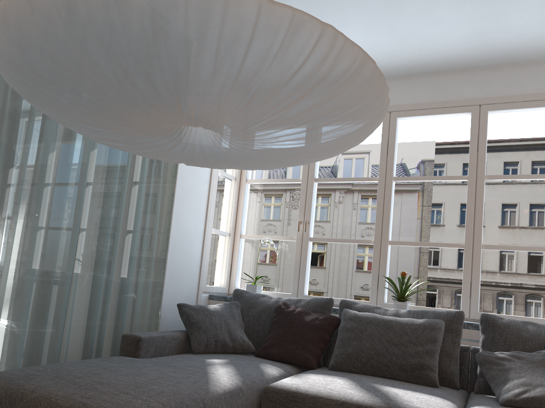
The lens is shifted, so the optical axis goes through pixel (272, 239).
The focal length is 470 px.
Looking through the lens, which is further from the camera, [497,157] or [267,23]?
[497,157]

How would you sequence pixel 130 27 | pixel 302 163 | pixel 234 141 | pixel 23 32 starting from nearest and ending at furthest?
pixel 130 27 → pixel 23 32 → pixel 234 141 → pixel 302 163

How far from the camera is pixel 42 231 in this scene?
2.58m

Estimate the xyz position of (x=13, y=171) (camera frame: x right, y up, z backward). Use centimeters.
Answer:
(-133, 35, -241)

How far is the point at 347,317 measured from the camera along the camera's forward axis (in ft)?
10.2

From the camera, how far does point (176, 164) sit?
3606mm

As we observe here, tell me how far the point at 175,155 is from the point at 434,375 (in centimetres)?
189

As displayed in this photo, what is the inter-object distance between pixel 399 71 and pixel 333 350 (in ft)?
7.69

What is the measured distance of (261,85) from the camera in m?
1.37

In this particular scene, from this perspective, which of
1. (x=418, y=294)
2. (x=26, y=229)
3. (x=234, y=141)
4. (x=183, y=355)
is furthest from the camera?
(x=418, y=294)

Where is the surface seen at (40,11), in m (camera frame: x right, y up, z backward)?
(-0.61, 0.60, -1.25)

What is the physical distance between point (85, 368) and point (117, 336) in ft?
2.82

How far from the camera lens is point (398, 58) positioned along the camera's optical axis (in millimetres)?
3675

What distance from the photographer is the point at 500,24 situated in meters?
3.11

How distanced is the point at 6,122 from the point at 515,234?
57334 millimetres

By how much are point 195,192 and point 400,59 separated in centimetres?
194

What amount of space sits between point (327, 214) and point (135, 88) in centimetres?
6268

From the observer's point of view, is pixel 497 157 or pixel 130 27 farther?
pixel 497 157

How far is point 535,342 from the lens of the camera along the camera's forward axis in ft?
8.81

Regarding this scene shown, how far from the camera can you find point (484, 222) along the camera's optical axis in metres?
54.3

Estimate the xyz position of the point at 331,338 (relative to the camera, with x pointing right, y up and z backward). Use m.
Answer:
(0.41, -0.70, -3.32)

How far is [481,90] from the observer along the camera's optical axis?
12.0ft

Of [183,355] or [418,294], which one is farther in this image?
[418,294]
